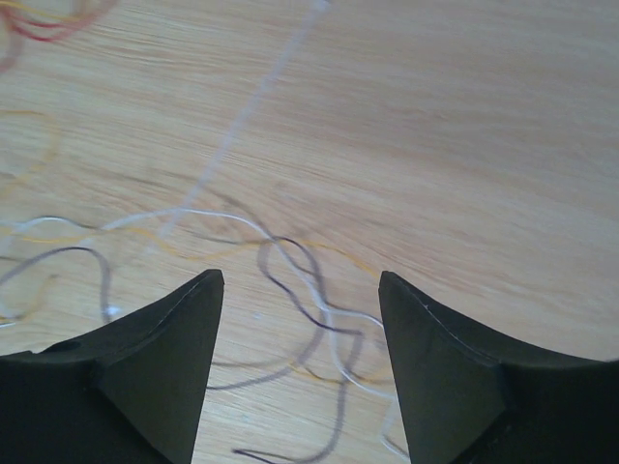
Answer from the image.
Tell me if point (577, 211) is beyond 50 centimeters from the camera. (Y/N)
N.
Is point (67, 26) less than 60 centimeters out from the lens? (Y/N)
Y.
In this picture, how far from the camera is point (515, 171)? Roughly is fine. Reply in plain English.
About 29 centimeters from the camera.
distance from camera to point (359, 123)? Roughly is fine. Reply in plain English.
Maybe 30 centimeters.
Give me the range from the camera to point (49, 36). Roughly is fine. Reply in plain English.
Close to 31 centimeters.
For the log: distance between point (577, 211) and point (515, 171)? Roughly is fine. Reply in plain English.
They're about 6 centimeters apart.
